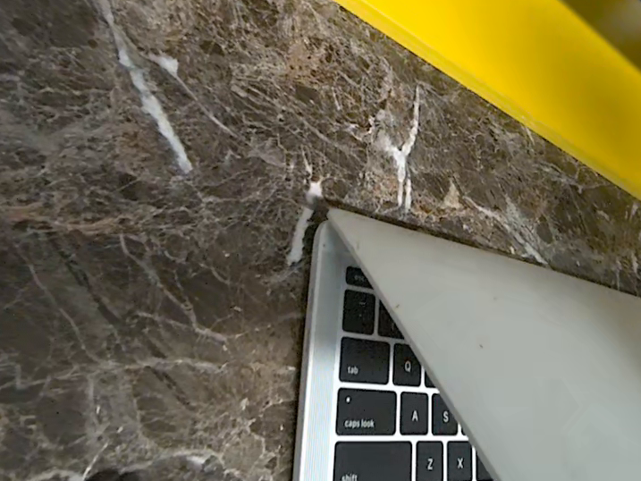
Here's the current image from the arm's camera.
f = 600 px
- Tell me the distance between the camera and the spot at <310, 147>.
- 10.8 inches
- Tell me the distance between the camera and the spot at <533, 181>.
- 14.6 inches
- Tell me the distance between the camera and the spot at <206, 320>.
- 9.3 inches
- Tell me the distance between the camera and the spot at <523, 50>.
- 14.8 inches
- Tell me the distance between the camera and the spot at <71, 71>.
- 8.8 inches
